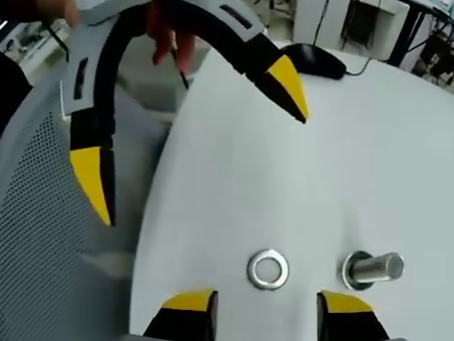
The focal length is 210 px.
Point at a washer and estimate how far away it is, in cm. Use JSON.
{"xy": [269, 254], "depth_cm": 18.1}
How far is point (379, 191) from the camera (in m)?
0.205
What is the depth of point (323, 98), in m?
0.255
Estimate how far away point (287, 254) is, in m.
0.183
